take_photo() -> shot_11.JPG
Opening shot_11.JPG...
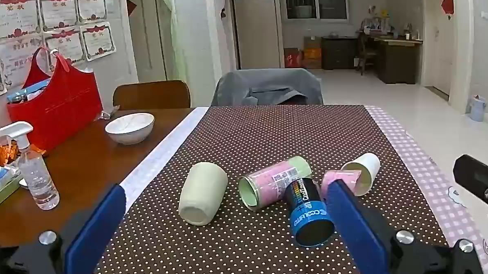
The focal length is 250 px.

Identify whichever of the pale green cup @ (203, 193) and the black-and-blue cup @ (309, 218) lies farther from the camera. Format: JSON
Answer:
{"answer": "pale green cup"}
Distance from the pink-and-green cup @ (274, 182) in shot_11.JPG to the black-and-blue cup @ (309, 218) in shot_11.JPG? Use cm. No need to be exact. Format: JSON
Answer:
{"answer_cm": 11}
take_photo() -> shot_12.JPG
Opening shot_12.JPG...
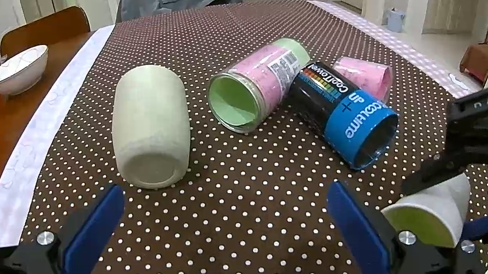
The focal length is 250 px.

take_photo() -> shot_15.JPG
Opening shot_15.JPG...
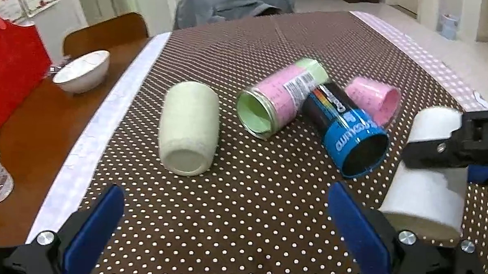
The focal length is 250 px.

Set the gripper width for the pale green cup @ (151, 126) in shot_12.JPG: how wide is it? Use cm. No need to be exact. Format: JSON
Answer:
{"answer_cm": 7}
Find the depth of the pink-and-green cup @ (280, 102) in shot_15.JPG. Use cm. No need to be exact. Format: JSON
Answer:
{"answer_cm": 30}
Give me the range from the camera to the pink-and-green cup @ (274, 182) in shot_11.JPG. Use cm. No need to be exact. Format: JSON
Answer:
{"answer_cm": 43}
